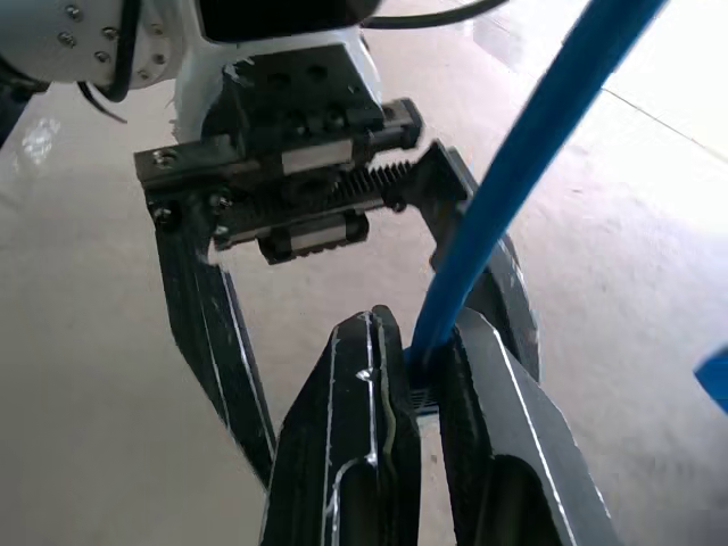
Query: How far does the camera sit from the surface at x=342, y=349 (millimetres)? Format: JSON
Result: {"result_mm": 74}
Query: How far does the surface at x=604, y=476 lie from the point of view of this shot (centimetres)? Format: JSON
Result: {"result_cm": 13.0}
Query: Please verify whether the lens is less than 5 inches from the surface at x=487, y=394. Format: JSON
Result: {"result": true}
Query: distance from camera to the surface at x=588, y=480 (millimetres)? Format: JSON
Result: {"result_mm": 57}
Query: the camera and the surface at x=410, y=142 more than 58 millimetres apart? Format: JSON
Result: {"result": true}
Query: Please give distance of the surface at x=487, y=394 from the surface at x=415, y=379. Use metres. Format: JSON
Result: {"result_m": 0.019}
